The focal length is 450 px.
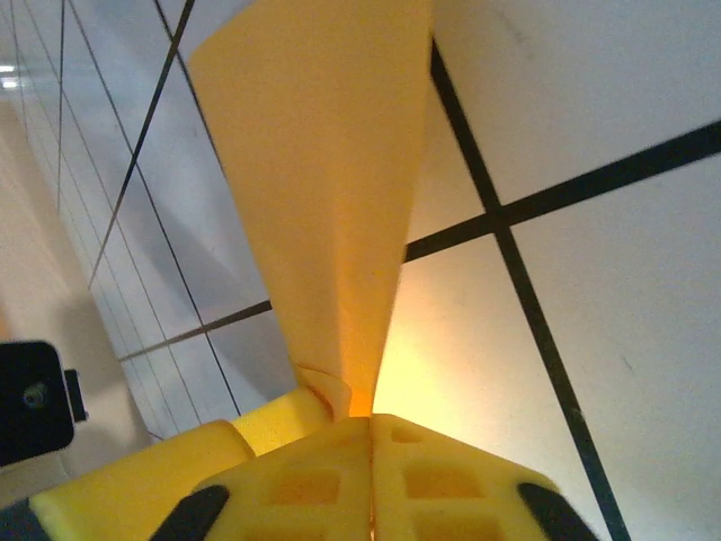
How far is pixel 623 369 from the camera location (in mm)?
73

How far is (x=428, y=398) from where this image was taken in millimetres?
115

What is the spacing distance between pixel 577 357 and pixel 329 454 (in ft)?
0.153

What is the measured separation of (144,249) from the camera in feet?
0.943

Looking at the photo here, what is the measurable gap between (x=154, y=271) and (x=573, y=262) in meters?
0.269

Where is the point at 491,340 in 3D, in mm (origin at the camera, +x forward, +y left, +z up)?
(93, -27, -14)

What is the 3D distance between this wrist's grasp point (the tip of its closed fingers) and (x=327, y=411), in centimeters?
5.6

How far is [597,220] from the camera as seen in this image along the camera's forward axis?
69 mm

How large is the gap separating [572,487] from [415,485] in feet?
0.132

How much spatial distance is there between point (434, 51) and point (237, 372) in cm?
18.6

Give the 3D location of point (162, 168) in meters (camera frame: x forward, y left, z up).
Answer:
(0.211, 0.094, 0.051)

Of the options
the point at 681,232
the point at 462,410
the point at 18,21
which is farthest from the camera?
the point at 18,21

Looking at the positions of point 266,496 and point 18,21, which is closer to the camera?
point 266,496

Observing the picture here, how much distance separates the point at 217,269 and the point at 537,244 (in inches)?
6.05

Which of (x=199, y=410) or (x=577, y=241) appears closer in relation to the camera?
(x=577, y=241)

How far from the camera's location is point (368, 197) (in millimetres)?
104

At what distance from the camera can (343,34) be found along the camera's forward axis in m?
0.093

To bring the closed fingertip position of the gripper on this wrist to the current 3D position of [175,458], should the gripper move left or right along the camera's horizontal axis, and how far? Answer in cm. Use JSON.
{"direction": "left", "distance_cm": 4.2}

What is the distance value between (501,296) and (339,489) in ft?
0.154

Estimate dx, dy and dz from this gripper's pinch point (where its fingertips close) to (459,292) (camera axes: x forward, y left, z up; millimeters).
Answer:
(2, -19, 31)

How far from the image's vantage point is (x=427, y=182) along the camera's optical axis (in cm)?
9.2

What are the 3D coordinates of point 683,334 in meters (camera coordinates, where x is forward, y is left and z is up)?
(0.065, -0.047, -0.009)

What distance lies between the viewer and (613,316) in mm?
72

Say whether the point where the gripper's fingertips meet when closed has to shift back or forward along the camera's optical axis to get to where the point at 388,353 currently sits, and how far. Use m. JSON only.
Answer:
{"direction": "forward", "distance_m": 0.028}

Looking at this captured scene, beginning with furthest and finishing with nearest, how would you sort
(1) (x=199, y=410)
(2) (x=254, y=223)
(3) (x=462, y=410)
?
(1) (x=199, y=410)
(2) (x=254, y=223)
(3) (x=462, y=410)

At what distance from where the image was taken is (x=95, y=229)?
40.1cm

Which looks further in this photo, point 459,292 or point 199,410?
point 199,410
